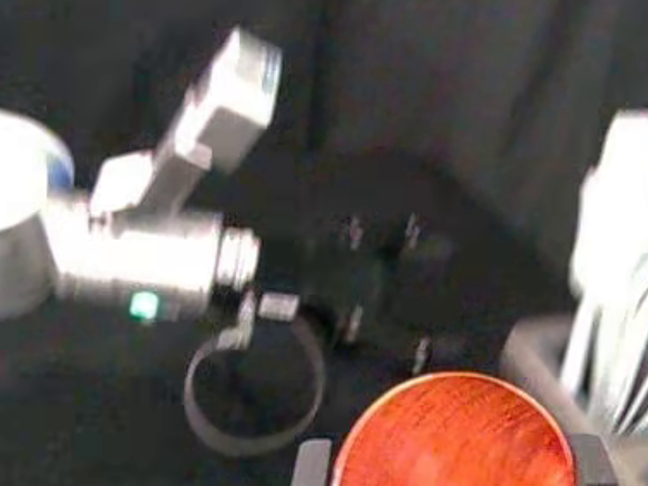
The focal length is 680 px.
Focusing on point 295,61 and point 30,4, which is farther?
point 295,61

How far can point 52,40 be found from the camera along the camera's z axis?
0.728 metres

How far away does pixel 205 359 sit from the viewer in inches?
20.08

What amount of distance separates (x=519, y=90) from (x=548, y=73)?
0.044m

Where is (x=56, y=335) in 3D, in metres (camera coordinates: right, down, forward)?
(-0.191, 0.066, 0.516)

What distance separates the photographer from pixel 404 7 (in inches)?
30.87

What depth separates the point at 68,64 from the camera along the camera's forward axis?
74.6 cm

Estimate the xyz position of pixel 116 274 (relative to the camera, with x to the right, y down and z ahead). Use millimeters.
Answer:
(-110, 17, 380)

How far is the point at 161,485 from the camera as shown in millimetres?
418

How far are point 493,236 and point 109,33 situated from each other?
47.3 cm

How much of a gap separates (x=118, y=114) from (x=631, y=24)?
2.069 feet

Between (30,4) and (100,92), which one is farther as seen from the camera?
(100,92)

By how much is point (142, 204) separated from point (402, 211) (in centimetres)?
46.6

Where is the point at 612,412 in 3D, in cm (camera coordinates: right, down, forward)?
(12.0, 7.1, 27.2)

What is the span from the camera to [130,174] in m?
0.351

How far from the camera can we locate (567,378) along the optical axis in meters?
0.301

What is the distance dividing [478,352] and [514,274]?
175 mm

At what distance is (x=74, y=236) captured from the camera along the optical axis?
1.222 ft

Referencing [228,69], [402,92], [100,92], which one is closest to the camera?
[228,69]

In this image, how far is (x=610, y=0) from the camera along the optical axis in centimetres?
79.6

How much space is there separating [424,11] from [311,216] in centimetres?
28.6

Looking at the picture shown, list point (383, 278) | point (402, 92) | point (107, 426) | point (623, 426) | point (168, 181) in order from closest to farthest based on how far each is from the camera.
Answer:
point (623, 426) → point (168, 181) → point (383, 278) → point (107, 426) → point (402, 92)

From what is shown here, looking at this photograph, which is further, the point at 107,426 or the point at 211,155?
the point at 107,426
